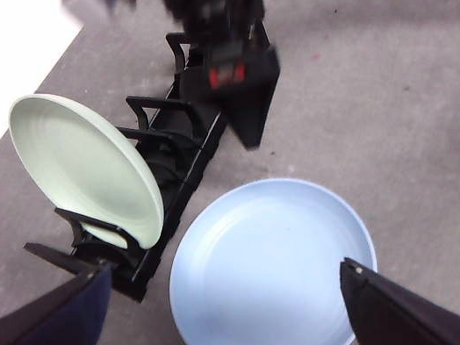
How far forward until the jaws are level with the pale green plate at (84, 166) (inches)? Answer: 12.1 in.
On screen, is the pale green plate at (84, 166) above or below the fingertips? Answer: Above.
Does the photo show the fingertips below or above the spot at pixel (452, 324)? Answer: Above.
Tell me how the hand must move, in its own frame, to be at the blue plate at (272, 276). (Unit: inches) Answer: Right: 1.8 in, down: 5.6 in, forward: 8.7 in.
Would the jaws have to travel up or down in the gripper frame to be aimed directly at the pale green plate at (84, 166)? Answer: Down.
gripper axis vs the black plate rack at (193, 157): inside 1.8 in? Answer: No.
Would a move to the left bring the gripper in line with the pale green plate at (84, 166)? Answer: Yes.
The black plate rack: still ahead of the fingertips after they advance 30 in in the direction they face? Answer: No.
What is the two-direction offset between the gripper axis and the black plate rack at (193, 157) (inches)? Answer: Left: 1.6 in, down: 2.2 in.
